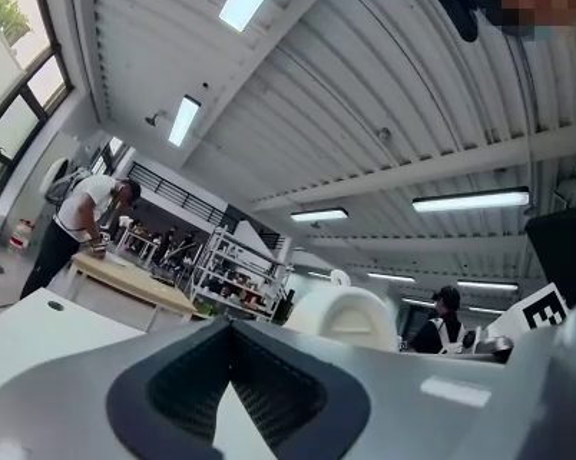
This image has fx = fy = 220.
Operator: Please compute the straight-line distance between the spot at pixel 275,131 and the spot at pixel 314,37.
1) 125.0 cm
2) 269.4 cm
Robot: 1
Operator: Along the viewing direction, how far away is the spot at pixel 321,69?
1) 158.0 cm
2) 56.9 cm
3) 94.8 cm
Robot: 1
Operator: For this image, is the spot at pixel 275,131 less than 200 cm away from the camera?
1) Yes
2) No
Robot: 2
